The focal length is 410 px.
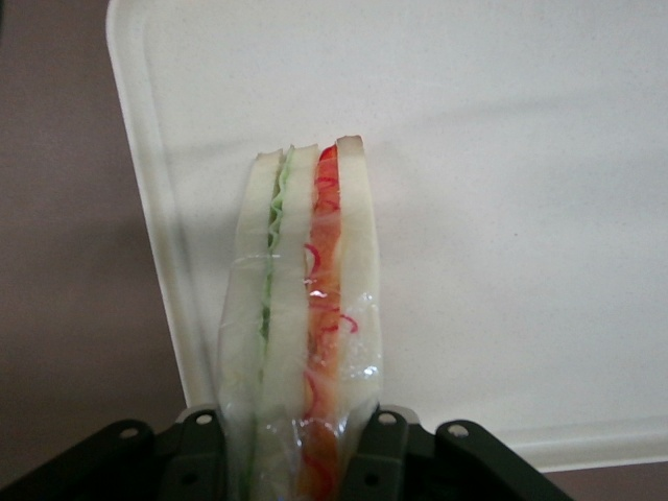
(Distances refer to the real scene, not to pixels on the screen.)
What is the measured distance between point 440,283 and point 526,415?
92 mm

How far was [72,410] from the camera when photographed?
0.226 metres

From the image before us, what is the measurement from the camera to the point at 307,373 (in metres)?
0.107

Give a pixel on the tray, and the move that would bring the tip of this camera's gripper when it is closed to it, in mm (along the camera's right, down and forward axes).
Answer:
(501, 208), offset (93, -76, 35)

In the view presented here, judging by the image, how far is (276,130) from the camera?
0.191 metres

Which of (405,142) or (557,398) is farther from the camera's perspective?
(557,398)

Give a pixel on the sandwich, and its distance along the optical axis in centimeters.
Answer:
[303,314], 11.5 centimeters

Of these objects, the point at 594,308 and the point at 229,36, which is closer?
the point at 229,36

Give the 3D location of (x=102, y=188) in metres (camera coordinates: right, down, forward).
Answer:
(-0.116, -0.033, 0.199)

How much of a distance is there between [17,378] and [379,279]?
206mm

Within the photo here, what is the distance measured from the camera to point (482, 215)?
0.653 ft

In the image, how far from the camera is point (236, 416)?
10.8 cm

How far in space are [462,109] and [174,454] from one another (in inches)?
7.00

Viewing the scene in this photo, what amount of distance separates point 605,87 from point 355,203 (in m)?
0.142

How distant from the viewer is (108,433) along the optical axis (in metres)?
0.106

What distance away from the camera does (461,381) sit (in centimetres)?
21.8

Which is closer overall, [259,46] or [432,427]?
[259,46]

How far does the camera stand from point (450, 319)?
0.692 feet

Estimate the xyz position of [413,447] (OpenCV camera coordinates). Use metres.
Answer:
(0.021, 0.052, 0.110)
